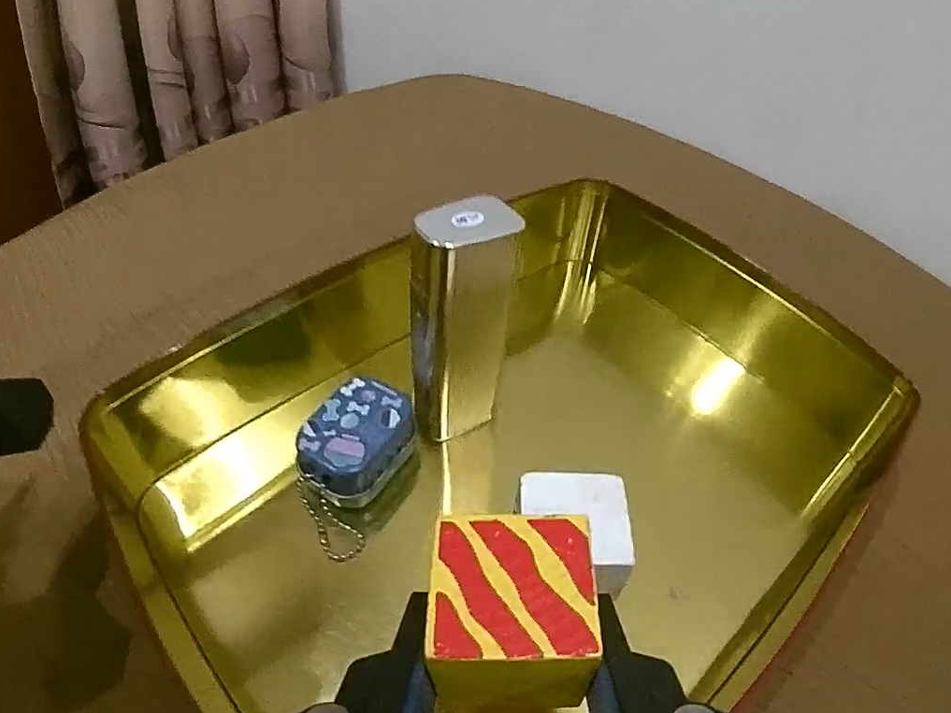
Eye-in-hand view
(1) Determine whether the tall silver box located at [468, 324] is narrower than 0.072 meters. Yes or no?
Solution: yes
